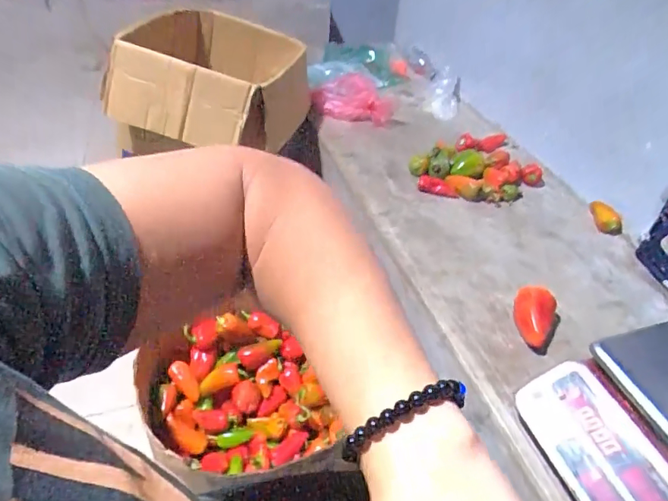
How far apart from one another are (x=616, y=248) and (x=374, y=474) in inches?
31.24

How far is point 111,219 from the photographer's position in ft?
0.672

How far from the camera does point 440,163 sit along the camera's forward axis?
89.5 centimetres

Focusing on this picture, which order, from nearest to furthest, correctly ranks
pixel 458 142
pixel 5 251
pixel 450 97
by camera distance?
pixel 5 251, pixel 458 142, pixel 450 97

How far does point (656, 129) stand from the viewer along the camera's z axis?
4.748 feet

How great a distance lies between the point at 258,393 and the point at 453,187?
0.538 m

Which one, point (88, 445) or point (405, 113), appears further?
point (405, 113)

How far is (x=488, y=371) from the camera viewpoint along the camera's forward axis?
0.618 m

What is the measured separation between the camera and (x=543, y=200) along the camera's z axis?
2.926ft

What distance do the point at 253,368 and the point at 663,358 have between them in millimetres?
681

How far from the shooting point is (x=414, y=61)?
1257mm

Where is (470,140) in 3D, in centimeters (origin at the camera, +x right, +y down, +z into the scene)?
(29.2, -23.7, 99.4)

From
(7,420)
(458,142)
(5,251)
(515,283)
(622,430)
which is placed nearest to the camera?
(7,420)

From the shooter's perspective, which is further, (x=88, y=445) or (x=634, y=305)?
(x=634, y=305)

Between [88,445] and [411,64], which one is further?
[411,64]

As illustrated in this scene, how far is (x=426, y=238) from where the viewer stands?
771 mm

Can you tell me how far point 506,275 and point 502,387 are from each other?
0.657ft

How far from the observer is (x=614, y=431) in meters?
0.468

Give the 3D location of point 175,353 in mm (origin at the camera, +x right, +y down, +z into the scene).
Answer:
(-302, 196, 883)

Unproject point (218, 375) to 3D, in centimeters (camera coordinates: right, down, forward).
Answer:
(-22.0, 23.7, 88.1)

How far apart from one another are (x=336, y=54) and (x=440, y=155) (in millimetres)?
542

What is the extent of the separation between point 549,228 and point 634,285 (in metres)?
0.167

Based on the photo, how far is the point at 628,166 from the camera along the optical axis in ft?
5.245
